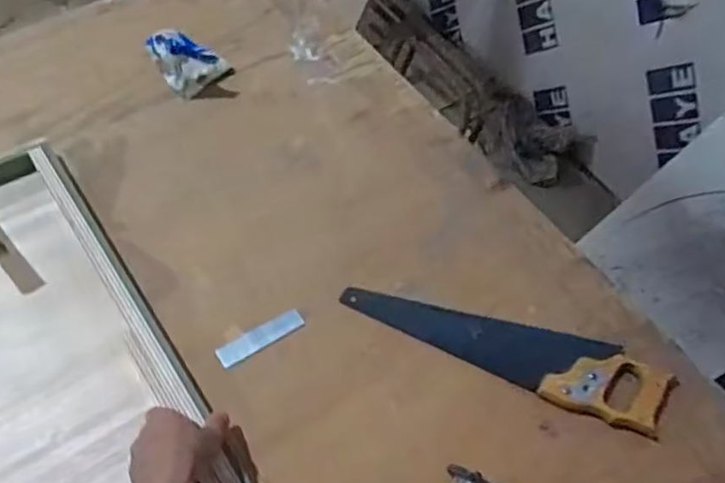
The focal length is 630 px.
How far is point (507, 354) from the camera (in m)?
0.782
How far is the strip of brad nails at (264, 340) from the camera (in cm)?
79.5
